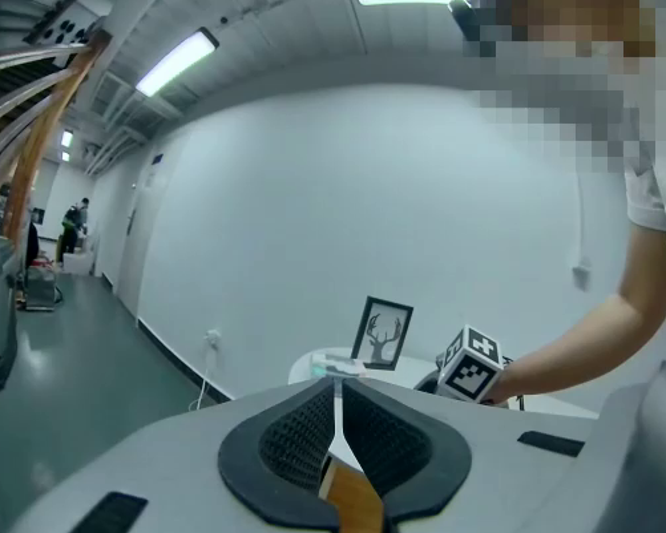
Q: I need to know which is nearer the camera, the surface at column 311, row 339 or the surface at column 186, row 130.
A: The surface at column 311, row 339.
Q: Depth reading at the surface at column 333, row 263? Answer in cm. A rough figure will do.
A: 90 cm.
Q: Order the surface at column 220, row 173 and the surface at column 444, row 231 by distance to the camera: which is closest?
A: The surface at column 444, row 231.
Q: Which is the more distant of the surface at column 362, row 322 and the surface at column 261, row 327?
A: The surface at column 261, row 327.
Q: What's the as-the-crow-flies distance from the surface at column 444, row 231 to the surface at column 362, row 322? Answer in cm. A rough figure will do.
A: 55 cm.
